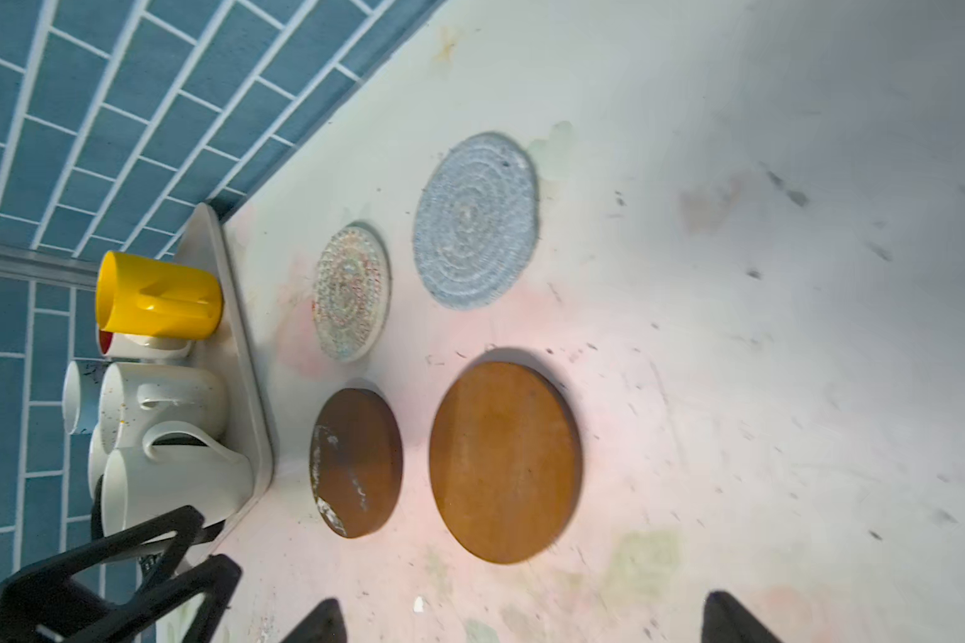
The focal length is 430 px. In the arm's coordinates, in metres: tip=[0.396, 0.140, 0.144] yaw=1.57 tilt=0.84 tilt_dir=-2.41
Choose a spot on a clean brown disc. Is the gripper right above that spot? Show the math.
Clean brown disc: at (506, 439)
Going straight down, the gripper lands at: (683, 518)
Offset right in the picture ≈ -0.095 m
Offset up in the picture ≈ 0.032 m
Picture right, in the arm's axes = (cos(yaw), sin(yaw)) = (cos(1.57), sin(1.57)) = (0.001, 1.000)
Picture up, in the arm's axes = (-sin(yaw), cos(yaw)) = (-1.000, 0.001)
Move = offset right * picture right + offset up * picture up = -0.095 * (0.001, 1.000) + 0.032 * (-1.000, 0.001) = (-0.032, -0.095) m
Target = tip + move = (0.396, 0.140) + (-0.032, -0.095) = (0.364, 0.045) m
Distance to move = sqrt((-0.032)^2 + (-0.095)^2) = 0.100 m
Lined up (within 0.02 m)? 0.100 >= 0.02, so no
